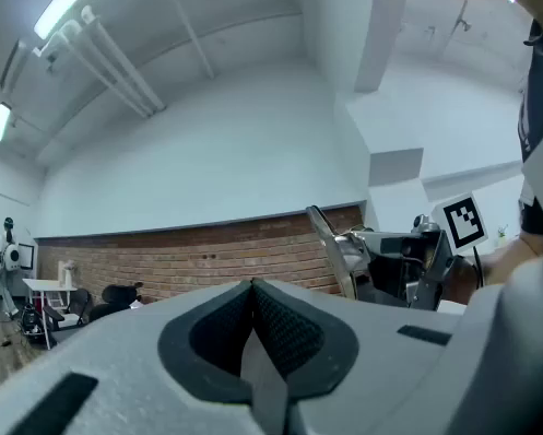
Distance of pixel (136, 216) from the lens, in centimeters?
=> Close to 109.1 cm.
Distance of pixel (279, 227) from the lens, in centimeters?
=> Close to 113.4 cm.
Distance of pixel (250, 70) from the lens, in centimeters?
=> Close to 132.6 cm.
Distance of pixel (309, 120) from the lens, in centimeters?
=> Close to 113.7 cm.
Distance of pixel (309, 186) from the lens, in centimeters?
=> Close to 103.9 cm.
